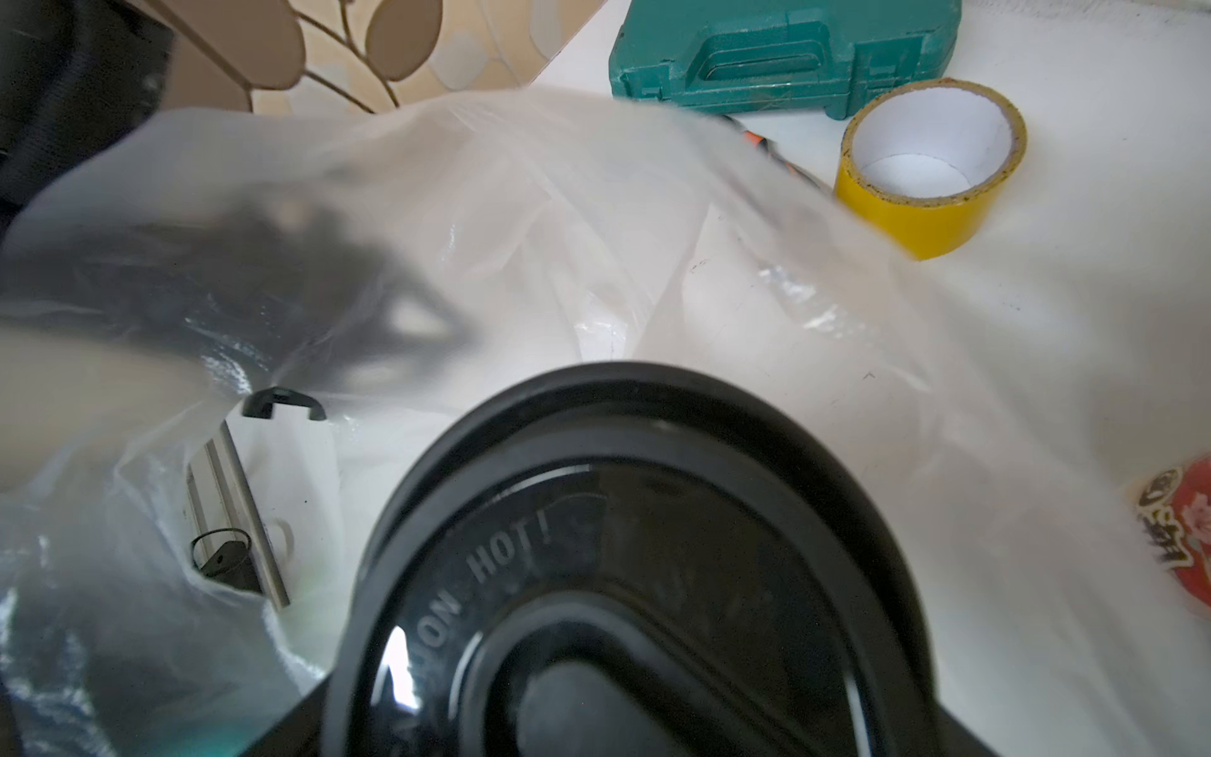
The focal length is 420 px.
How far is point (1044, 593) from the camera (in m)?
0.20
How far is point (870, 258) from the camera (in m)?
0.28
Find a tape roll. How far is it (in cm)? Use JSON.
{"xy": [935, 143], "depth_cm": 27.8}
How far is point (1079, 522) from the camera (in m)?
0.20
